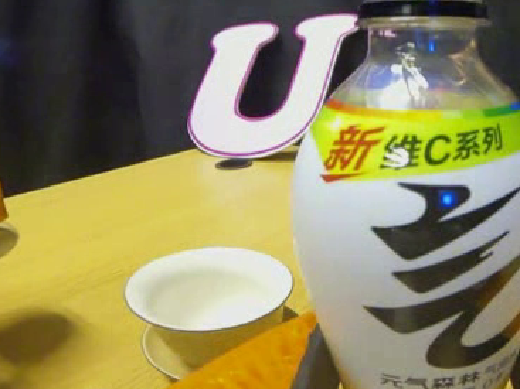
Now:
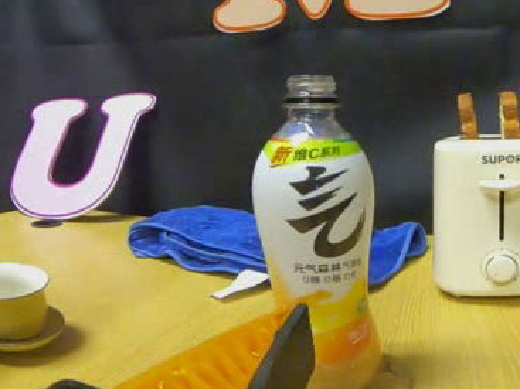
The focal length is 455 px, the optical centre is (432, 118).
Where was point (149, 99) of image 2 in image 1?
[354, 19]
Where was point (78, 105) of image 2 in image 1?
[268, 29]
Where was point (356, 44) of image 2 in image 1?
out of view
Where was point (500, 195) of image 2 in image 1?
out of view
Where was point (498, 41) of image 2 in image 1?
out of view
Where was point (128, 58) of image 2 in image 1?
out of view
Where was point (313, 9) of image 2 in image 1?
out of view
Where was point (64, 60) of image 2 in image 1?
out of view
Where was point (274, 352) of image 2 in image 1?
on the gripper
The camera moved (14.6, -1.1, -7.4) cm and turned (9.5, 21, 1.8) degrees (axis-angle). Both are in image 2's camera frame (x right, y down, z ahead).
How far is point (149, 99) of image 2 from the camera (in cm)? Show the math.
In image 1: (354, 19)
Lens distortion: too large to triangulate
Estimated depth ≈ 75.6 cm
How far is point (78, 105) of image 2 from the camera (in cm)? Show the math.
In image 1: (268, 29)
Lens distortion: too large to triangulate
Estimated depth ≈ 75.5 cm
